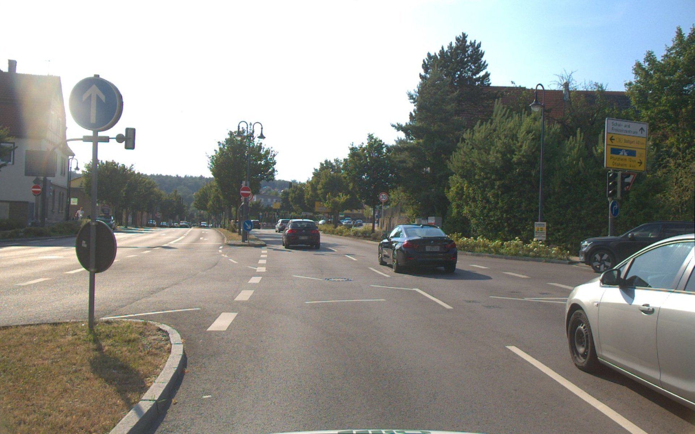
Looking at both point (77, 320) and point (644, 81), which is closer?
point (77, 320)

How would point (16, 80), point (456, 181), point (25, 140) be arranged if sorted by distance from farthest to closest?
1. point (16, 80)
2. point (25, 140)
3. point (456, 181)

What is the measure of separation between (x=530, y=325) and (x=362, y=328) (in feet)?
8.18

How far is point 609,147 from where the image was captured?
21.8 m

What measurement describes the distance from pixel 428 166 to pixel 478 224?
33.8 ft

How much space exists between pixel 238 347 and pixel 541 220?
19.9m

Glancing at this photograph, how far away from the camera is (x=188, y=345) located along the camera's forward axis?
690cm

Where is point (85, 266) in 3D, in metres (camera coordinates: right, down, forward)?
(-8.10, 1.51, 17.69)

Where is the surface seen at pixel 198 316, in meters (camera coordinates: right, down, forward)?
(-2.36, 1.50, 8.91)

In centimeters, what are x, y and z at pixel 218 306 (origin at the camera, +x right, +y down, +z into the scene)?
(-225, 150, 980)

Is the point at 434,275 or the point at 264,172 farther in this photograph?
the point at 264,172

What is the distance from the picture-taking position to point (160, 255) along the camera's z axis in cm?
2327

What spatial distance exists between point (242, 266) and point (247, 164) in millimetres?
24860

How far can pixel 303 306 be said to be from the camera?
33.2ft

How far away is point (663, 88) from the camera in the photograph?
37.3m

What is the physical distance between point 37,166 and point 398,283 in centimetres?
3234

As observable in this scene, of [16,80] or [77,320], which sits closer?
[77,320]

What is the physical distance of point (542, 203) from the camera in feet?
80.1

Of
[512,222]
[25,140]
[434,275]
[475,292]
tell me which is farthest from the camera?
[25,140]

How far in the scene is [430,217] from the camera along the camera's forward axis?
125 ft

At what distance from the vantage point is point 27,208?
4068 centimetres

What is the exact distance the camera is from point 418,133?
4207 cm

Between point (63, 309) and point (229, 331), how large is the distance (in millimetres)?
3500
